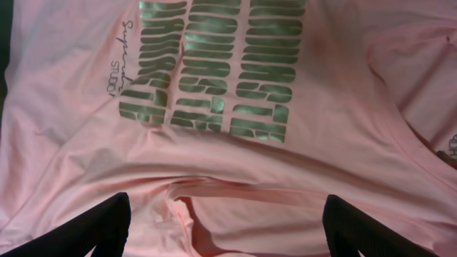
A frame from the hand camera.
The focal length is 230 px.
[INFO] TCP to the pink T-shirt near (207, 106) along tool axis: 19.3 cm
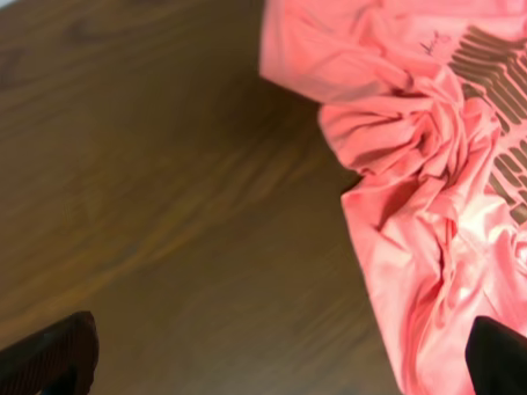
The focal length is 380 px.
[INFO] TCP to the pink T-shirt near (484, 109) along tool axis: 26.9 cm
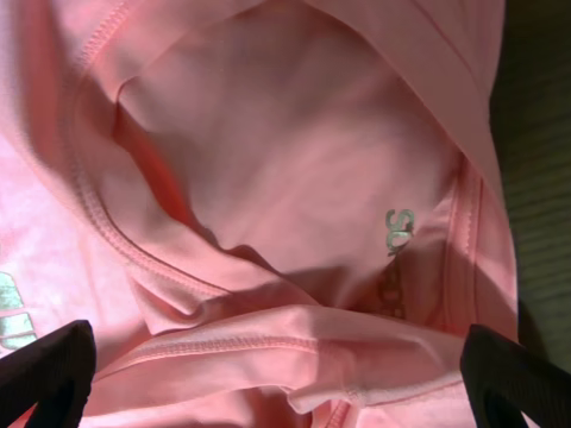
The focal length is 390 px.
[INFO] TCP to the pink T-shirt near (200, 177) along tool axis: 4.8 cm
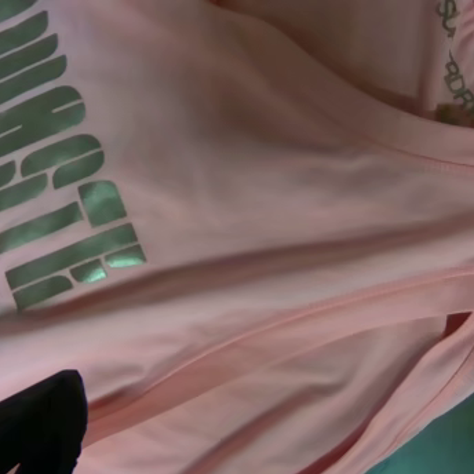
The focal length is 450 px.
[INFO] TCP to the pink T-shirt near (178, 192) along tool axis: 11.7 cm
